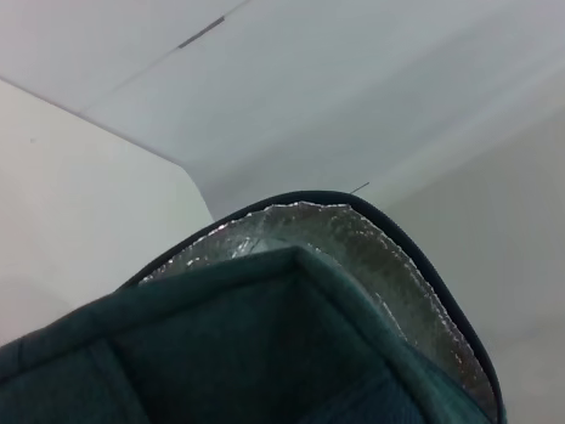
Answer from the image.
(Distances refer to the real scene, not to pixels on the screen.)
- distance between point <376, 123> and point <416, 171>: 0.36 m
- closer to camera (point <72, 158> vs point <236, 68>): Point <72, 158>
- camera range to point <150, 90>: 0.61 m
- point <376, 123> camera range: 0.96 m
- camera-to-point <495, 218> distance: 1.42 m
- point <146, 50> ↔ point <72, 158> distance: 0.10 m
